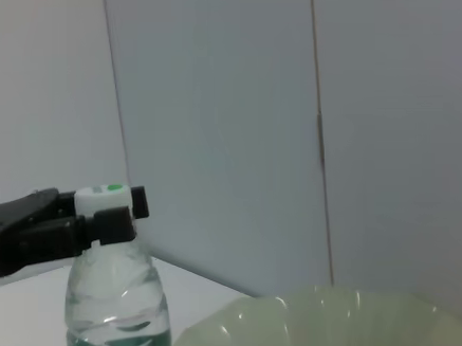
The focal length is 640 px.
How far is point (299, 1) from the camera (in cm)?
54.9
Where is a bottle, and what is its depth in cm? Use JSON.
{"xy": [115, 301], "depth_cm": 35.7}
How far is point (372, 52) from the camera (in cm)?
49.4
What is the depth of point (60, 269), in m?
0.868
